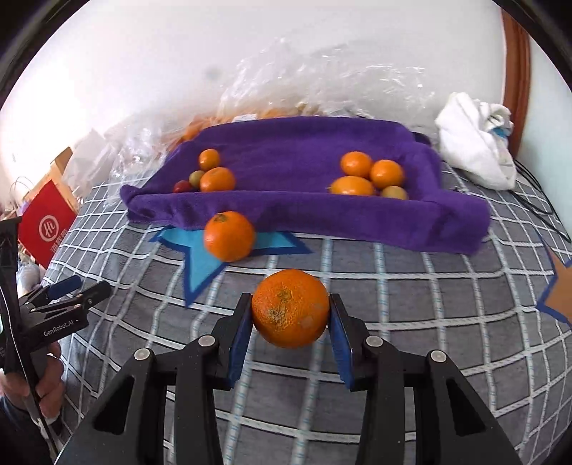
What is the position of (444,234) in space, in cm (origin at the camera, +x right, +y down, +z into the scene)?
(12.8, -0.7, 15.1)

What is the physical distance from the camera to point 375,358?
0.220ft

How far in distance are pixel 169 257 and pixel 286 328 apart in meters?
0.157

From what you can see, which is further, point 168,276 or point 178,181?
point 178,181

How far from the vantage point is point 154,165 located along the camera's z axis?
321 mm

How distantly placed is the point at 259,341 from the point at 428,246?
0.152 metres

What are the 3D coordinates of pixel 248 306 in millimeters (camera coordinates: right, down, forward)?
(-20, 31, 104)

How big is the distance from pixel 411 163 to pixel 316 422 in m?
0.260

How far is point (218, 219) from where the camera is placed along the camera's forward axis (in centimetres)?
16.8

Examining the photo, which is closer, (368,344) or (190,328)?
(368,344)

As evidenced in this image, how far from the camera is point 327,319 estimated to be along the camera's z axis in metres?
0.104

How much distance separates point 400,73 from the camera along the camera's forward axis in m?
0.267

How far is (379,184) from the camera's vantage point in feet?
0.670

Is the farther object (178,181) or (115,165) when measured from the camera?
(115,165)

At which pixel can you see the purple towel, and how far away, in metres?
[307, 211], 0.176 metres

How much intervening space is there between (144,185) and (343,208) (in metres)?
0.237

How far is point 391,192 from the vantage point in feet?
0.586

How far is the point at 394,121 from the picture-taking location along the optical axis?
1.075 ft
